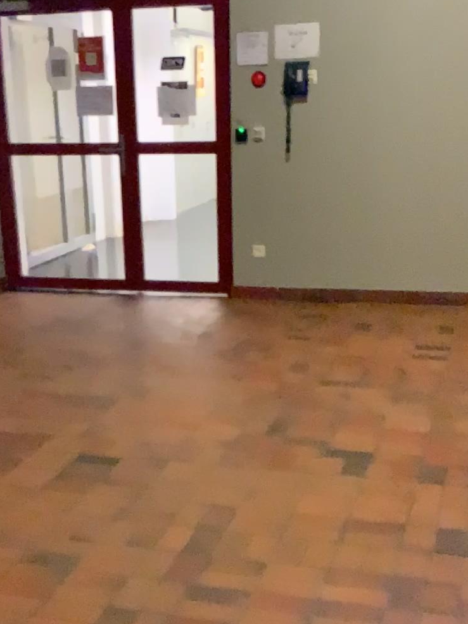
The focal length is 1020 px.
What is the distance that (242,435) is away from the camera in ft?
14.8

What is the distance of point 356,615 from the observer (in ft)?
9.71

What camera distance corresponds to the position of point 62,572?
3.23m

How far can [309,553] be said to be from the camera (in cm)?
337

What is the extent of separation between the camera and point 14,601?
304 centimetres

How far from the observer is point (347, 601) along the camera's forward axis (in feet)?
10.00
